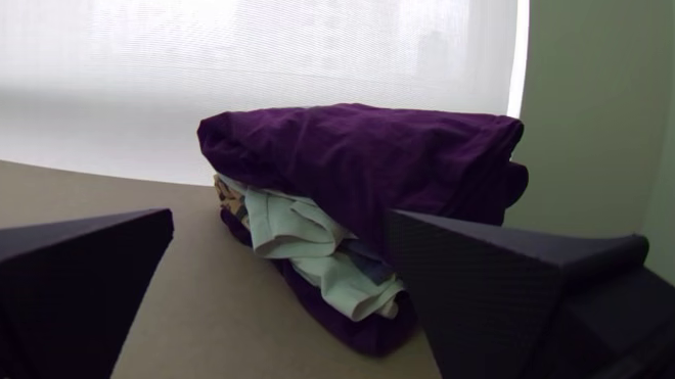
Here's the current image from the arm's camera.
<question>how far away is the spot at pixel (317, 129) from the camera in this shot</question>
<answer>approximately 31.1 centimetres</answer>
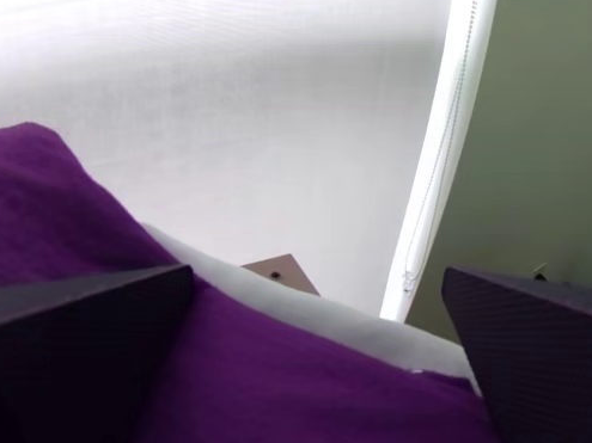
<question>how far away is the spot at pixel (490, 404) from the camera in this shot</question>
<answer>approximately 8.0 centimetres</answer>
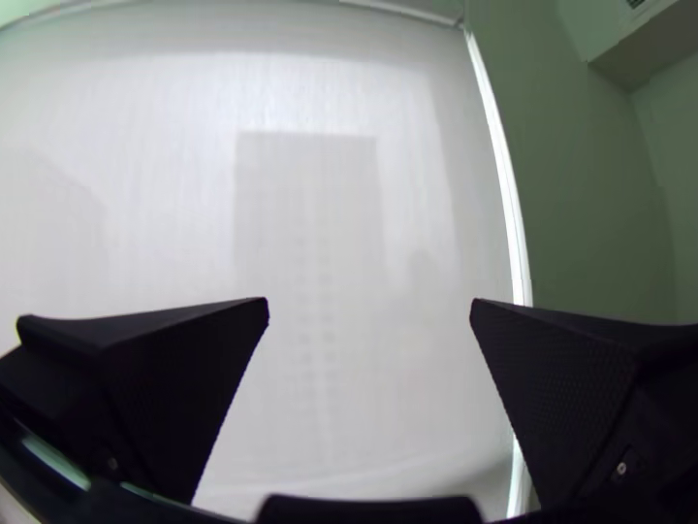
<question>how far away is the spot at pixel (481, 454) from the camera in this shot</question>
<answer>approximately 57.3 centimetres</answer>
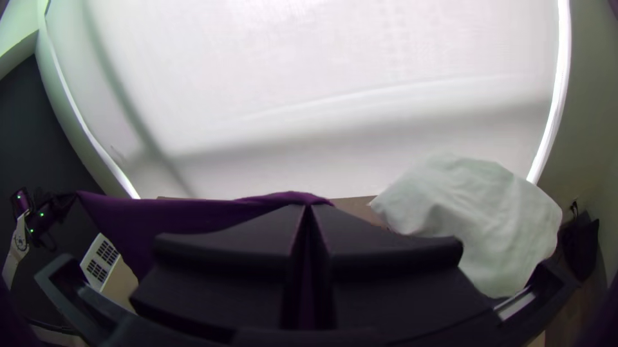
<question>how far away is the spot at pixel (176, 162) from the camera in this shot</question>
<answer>approximately 70.1 centimetres</answer>
